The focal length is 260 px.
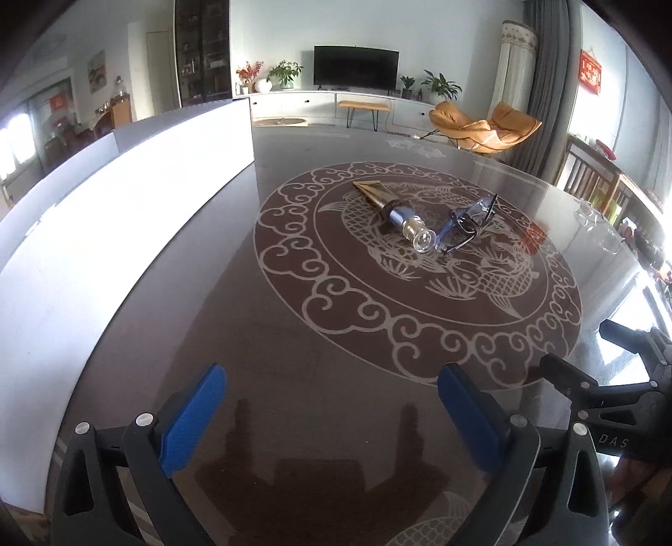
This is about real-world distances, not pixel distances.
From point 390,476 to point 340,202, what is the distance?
23.5cm

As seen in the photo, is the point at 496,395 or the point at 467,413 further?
the point at 496,395

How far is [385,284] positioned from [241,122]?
10.68 inches

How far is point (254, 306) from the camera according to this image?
0.16 metres

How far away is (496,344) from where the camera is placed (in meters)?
0.15

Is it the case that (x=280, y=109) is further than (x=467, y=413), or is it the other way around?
(x=280, y=109)

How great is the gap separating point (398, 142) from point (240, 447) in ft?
1.68

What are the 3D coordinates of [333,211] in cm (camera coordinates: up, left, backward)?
(7.6, -0.4, -23.9)

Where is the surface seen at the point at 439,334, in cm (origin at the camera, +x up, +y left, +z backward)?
(-2.8, -7.0, -15.3)

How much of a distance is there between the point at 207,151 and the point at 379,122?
2.60m

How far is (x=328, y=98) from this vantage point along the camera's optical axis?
2088 millimetres

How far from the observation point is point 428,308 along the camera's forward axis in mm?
167

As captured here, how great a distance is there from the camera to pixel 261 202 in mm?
249

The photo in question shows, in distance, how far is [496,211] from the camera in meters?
0.27

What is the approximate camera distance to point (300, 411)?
12.1cm

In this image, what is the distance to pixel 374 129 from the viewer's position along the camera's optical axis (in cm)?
222.6

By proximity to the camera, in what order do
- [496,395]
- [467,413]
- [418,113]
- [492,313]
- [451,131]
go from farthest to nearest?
[418,113] → [451,131] → [492,313] → [496,395] → [467,413]
